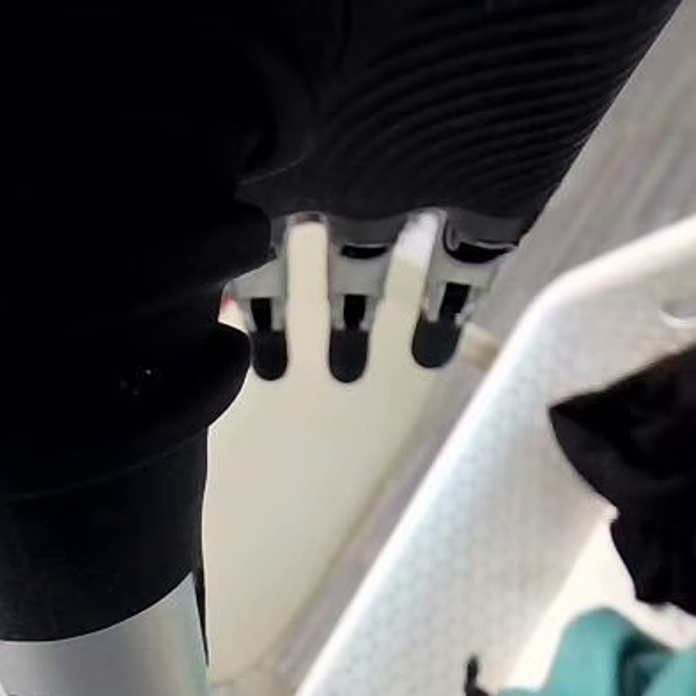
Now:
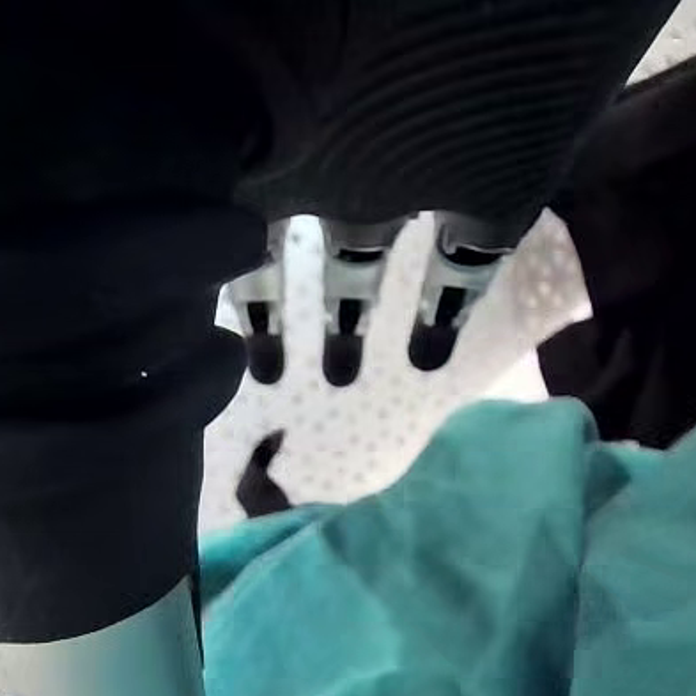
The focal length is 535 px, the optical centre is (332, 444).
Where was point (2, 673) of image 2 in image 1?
on the gripper
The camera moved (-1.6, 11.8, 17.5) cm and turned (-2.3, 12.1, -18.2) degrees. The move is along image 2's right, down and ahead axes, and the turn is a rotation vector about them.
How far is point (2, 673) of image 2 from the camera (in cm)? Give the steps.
Match in image 1: it moves with the camera, so can't triangulate
Depth ≈ 6.5 cm
